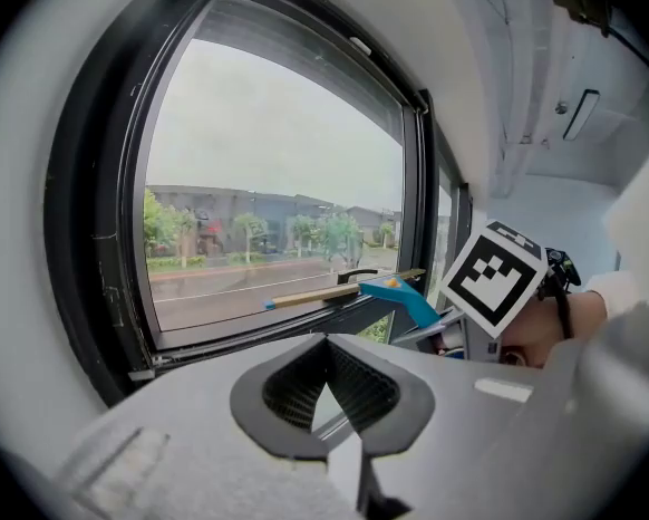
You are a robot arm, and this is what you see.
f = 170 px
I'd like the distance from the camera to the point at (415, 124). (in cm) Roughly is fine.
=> 53 cm
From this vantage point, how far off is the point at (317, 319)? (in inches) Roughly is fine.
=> 13 in
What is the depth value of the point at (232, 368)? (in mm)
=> 64 mm
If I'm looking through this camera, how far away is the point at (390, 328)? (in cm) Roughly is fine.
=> 78 cm
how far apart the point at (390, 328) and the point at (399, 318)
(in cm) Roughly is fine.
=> 8 cm
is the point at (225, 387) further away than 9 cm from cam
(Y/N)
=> N
